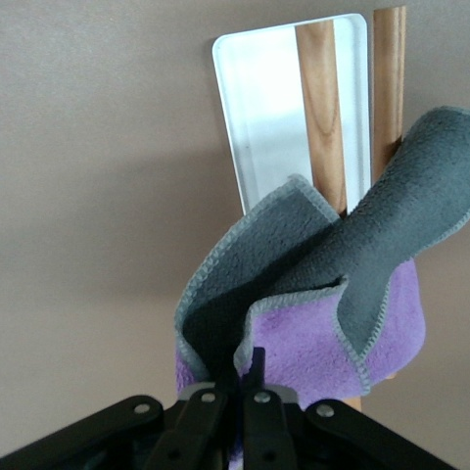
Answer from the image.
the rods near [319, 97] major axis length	7.0 cm
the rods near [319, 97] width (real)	1.4 cm
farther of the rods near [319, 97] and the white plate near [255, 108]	the white plate
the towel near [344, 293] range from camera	16.9 cm
